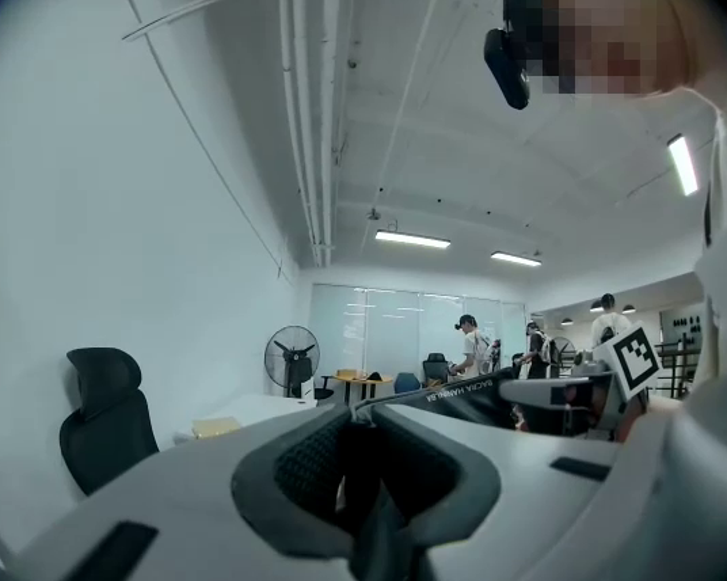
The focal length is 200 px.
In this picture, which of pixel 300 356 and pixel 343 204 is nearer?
pixel 300 356

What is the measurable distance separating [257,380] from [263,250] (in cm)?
141.0

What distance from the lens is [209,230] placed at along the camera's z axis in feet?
3.41

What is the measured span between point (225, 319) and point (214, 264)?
0.43 m

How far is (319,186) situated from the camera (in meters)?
2.11

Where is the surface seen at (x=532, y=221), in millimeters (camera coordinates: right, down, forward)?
(3686, -1540, 3657)

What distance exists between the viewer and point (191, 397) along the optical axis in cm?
85.6

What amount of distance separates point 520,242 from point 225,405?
5.97 metres

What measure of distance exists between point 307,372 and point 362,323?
1.68 metres

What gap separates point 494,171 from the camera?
273.1 centimetres

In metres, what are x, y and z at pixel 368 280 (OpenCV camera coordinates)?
(0.100, -0.215, 4.278)

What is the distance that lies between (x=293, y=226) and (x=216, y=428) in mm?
3110

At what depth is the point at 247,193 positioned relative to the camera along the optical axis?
4.854ft

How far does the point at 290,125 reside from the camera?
1264mm

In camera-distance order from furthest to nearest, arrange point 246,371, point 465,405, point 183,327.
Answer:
1. point 246,371
2. point 183,327
3. point 465,405

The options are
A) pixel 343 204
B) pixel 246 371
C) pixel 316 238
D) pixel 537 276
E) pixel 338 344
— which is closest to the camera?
pixel 246 371

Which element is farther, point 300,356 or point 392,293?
point 392,293

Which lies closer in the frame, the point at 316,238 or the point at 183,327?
the point at 183,327

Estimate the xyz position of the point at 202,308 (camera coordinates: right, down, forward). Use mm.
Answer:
(-962, 100, 1028)

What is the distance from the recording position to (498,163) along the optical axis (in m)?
2.57

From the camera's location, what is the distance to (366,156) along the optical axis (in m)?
2.79

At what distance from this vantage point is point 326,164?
1.71 meters

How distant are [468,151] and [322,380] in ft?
14.98
